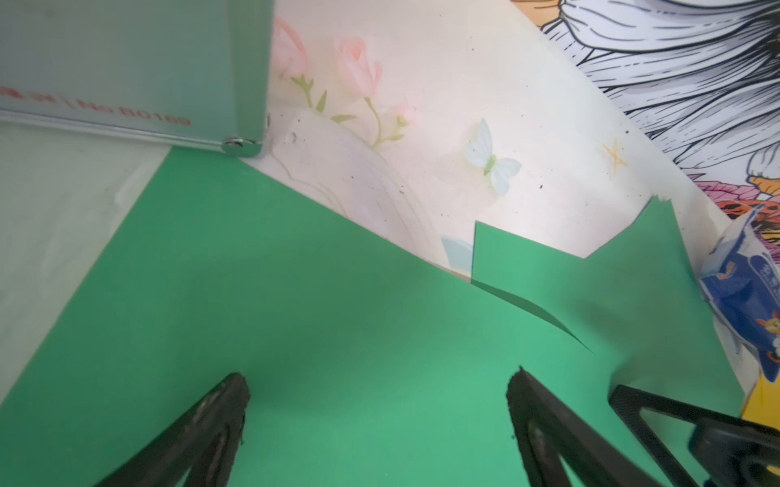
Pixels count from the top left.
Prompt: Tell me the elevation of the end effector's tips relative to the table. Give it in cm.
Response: The tips are 2.2 centimeters up.

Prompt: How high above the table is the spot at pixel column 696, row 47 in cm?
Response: Its height is 5.3 centimeters.

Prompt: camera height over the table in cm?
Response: It's 11.6 centimeters up.

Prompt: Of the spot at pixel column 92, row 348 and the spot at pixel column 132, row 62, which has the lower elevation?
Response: The spot at pixel column 92, row 348 is lower.

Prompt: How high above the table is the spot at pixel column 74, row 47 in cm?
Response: Its height is 4.5 centimeters.

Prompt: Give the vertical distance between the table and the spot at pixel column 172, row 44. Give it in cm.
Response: Its height is 5.4 centimeters.

